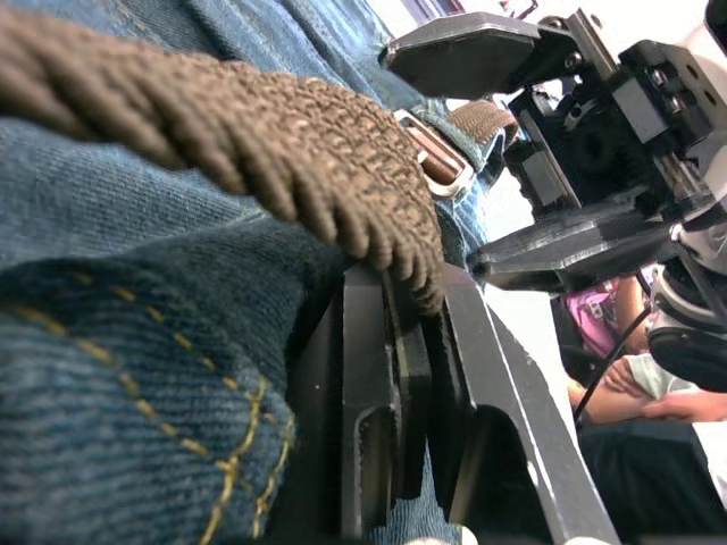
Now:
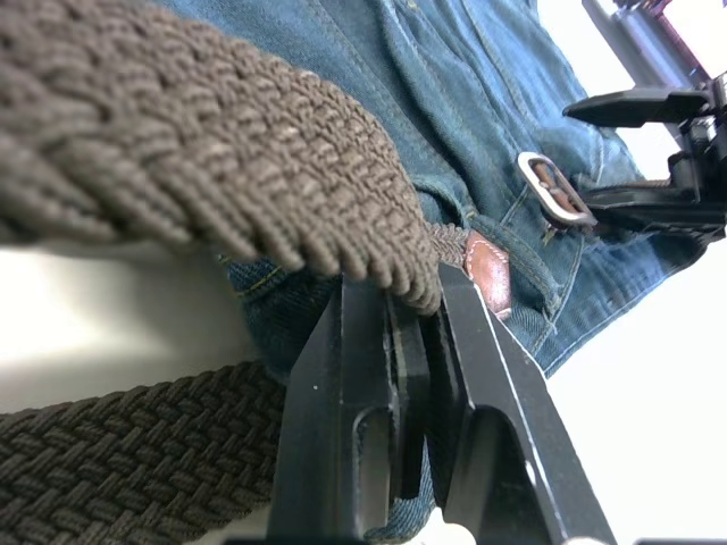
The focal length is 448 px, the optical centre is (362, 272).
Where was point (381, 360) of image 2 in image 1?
on the gripper
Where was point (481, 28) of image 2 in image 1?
out of view
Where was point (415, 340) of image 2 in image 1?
on the gripper
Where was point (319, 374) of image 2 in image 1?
on the gripper
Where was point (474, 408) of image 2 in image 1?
on the gripper
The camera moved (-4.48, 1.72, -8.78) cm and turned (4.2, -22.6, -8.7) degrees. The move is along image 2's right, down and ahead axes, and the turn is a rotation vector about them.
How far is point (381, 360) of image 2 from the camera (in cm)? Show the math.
In image 1: it moves with the camera, so can't triangulate
Depth: about 6.3 cm
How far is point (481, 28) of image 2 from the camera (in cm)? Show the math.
In image 1: out of view, so can't triangulate
Depth: about 29.8 cm
